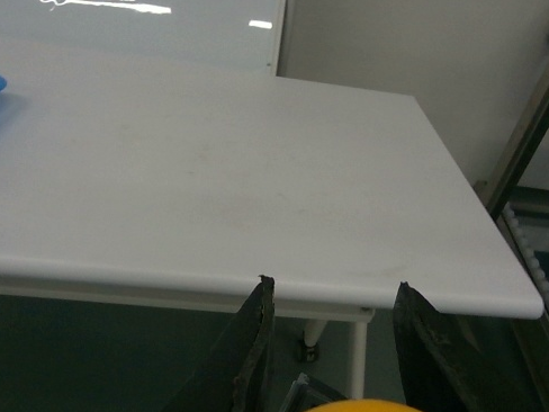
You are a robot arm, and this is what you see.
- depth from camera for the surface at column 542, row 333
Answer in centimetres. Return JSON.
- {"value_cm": 101}
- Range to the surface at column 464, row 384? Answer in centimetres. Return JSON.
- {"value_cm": 7}
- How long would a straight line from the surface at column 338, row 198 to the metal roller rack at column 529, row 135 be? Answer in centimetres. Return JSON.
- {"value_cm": 74}
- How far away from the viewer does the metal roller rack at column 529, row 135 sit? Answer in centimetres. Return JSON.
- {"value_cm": 102}
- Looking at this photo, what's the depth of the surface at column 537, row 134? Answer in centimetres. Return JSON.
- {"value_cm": 102}
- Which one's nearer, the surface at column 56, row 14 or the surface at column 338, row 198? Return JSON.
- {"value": "surface at column 338, row 198"}
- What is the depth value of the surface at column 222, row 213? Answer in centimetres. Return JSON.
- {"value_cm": 46}
